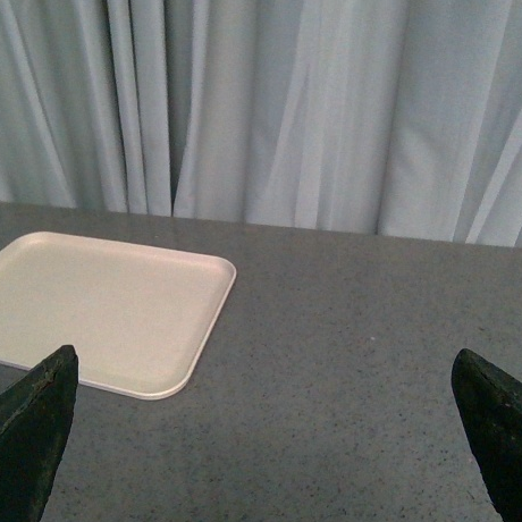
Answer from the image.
The camera's distance to the plate located at (82, 304) comes out to 50.7 centimeters.
With respect to the fingers, the plate located at (82, 304) is located on the left.
